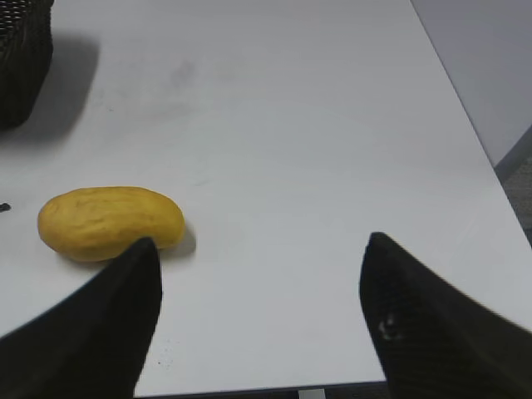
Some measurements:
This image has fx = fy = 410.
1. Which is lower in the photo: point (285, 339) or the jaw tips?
Point (285, 339)
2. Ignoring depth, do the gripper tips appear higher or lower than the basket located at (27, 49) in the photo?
Lower
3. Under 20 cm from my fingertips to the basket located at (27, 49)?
No
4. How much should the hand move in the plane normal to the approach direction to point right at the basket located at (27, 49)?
Left 20.3 cm, then up 3.2 cm
